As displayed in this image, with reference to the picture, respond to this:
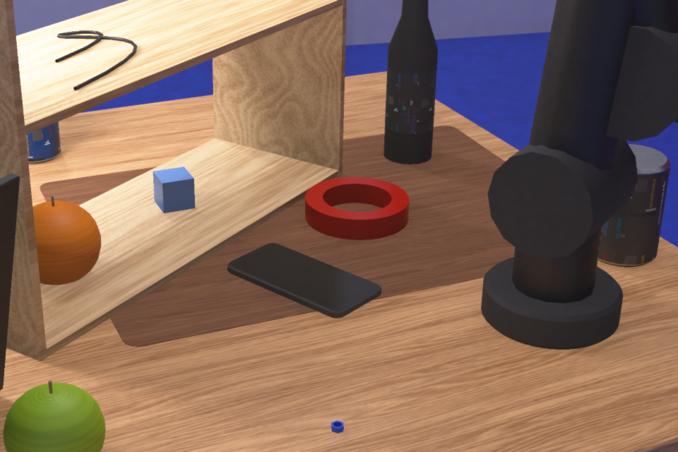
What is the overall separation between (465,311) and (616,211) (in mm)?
172

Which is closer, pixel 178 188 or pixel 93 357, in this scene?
pixel 93 357

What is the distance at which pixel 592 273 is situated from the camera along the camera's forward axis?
1088mm

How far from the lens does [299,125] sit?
1.426 meters

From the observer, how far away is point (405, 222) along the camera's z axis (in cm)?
129.7

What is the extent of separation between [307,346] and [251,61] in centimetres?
47.5

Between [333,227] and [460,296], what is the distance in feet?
0.580

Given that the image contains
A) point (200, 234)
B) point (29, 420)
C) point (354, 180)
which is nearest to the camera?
point (29, 420)

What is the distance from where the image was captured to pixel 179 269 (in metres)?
1.186

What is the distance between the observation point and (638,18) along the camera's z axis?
3.168 ft

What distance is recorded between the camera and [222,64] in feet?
4.773

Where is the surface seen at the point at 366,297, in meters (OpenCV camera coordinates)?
(0.027, 0.069, 1.140)

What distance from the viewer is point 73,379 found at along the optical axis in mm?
1015

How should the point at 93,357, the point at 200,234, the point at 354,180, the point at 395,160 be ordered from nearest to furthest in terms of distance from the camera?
the point at 93,357
the point at 200,234
the point at 354,180
the point at 395,160

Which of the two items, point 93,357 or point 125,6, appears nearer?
point 93,357

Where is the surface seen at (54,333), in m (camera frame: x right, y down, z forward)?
(-0.254, 0.096, 1.065)

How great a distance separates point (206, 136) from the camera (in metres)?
1.532

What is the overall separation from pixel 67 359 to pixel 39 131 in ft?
1.494

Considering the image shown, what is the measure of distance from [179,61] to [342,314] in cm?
28.1

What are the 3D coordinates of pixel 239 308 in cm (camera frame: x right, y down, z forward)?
(-9.4, 7.9, 113.0)

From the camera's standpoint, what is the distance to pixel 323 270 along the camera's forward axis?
118.7 cm

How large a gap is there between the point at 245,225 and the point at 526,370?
374 millimetres
